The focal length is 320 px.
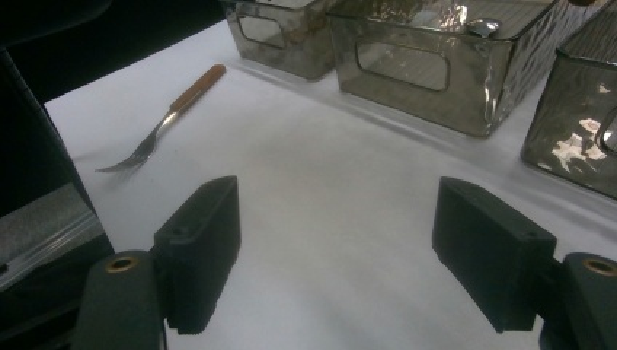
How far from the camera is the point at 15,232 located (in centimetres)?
122.1

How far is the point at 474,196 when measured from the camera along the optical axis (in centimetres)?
8.7

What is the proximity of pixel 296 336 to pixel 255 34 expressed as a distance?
321 mm

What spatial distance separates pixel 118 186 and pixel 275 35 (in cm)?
21.7

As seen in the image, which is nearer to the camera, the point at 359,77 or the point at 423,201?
the point at 423,201

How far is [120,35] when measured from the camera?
0.86 m

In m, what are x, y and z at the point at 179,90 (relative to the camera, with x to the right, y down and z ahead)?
(-0.159, -0.104, 0.391)

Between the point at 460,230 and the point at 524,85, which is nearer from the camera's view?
the point at 460,230

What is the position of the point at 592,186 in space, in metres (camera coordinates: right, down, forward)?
(0.168, 0.006, 0.185)

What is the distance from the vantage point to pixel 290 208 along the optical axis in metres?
0.23

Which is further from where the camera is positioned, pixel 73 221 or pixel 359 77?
pixel 73 221

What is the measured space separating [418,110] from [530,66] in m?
0.08

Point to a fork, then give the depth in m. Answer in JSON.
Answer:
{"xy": [165, 123], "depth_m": 0.344}

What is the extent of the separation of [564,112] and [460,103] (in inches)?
2.49

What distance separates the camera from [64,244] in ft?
3.70

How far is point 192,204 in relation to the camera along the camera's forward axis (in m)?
0.08

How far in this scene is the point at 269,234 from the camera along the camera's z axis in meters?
0.22

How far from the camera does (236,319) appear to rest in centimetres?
18.0
